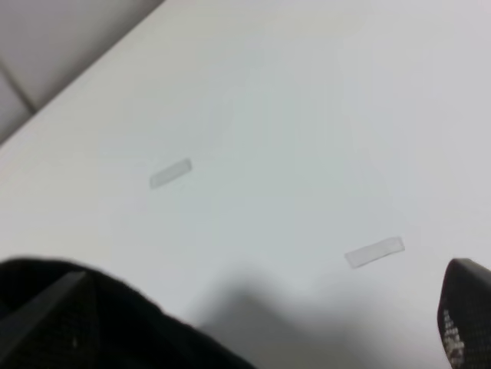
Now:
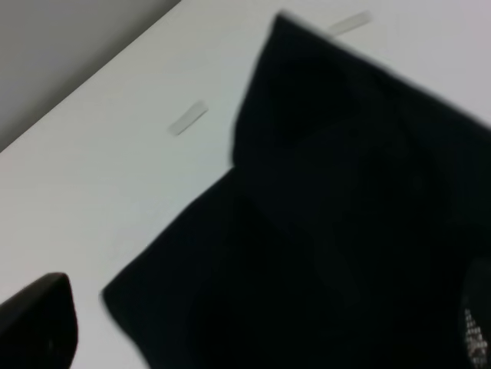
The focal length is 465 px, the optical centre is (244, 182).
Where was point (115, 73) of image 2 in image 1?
out of view
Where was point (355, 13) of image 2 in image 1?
[170, 163]
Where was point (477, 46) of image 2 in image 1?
[278, 200]
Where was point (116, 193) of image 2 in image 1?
out of view
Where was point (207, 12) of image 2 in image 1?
[24, 161]
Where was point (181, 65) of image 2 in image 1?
out of view
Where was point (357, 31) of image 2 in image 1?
[171, 184]
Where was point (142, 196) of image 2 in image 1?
out of view
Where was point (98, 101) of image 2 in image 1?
out of view
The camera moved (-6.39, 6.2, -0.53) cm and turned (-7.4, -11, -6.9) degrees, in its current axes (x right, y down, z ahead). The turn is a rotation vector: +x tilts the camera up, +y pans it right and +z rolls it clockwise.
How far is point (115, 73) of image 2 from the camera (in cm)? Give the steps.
Same point in image 1: out of view, so can't triangulate
Depth by eye ≈ 39.7 cm
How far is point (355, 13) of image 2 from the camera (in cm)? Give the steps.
Same point in image 1: (170, 163)
Lens distortion: small
Corrected for the turn = (170, 163) rotated by (7.4, 11, 6.9) degrees = (266, 99)
Shift in x = 266 - 355 = -89 px
Pixels from centre = 266 - 244 = 22 px
Depth = (focal length · move right - pixels from centre · move ahead) / shift = (465 · (-6.39) - 22 · (-0.53)) / (-89) = (-2971.35 - (-11.66)) / (-89) = -2959.69 / (-89) = 33.3 cm
